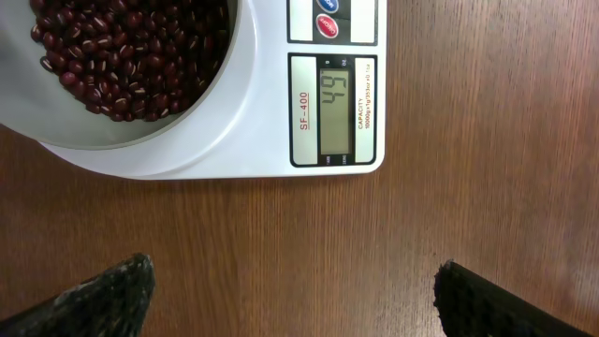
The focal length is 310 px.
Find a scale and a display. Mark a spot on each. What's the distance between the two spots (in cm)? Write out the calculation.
Scale: at (285, 121), depth ≈ 18.5 cm
Display: at (335, 139), depth ≈ 19.2 cm
Difference across the image ≈ 3.2 cm
Depth difference = 19.2 - 18.5 = 0.7 cm
Straight-line distance = √(difference across the image² + depth difference²) = √(3.2² + 0.7²) = 3.3 cm
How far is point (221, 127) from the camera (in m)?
0.168
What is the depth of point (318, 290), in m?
0.224
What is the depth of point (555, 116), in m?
0.218
